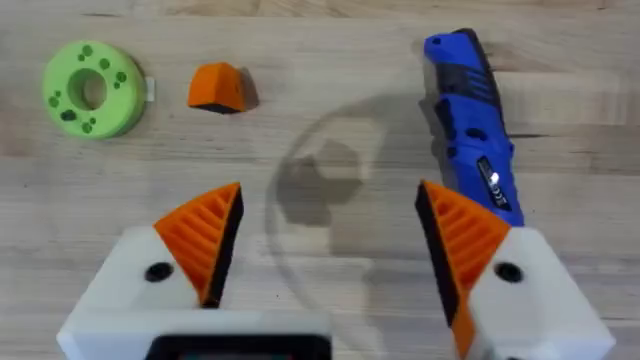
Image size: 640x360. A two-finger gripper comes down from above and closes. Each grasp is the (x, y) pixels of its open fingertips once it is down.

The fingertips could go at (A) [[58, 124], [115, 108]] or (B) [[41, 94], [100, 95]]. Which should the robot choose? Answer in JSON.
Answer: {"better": "B", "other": "finger_hits_object"}

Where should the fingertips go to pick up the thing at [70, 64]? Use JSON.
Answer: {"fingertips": [[100, 89], [108, 34]]}

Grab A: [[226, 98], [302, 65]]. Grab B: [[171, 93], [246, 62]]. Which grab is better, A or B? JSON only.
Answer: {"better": "B", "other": "finger_hits_object"}

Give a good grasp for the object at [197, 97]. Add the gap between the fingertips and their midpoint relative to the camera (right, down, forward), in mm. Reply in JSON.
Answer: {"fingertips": [[180, 89], [245, 84]], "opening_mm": 52, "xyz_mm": [-88, -70, 289]}

